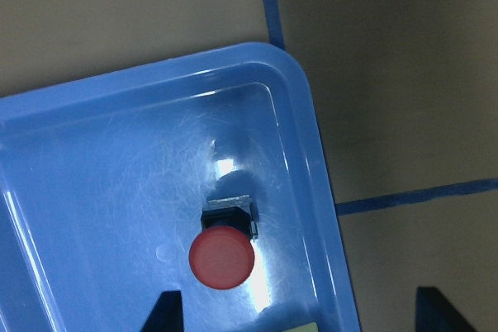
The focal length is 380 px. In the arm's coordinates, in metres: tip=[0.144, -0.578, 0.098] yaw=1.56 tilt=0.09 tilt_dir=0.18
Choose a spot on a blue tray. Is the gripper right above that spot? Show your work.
Blue tray: at (114, 158)
Going straight down, the gripper lands at: (281, 210)
Offset right in the image ≈ -0.114 m
Offset up in the image ≈ 0.039 m
Image right, in the arm's axes = (cos(yaw), sin(yaw)) = (cos(1.56), sin(1.56)) = (0.011, 1.000)
Image up, in the arm's axes = (-sin(yaw), cos(yaw)) = (-1.000, 0.011)
Move = offset right × image right + offset up × image up = -0.114 × (0.011, 1.000) + 0.039 × (-1.000, 0.011) = (-0.040, -0.114) m
Goal = tip + move = (0.144, -0.578) + (-0.040, -0.114) = (0.104, -0.692) m
Distance to move = √((-0.040)² + (-0.114)²) = 0.121 m
Lined up (within 0.02 m)? 0.121 ≥ 0.02, so no
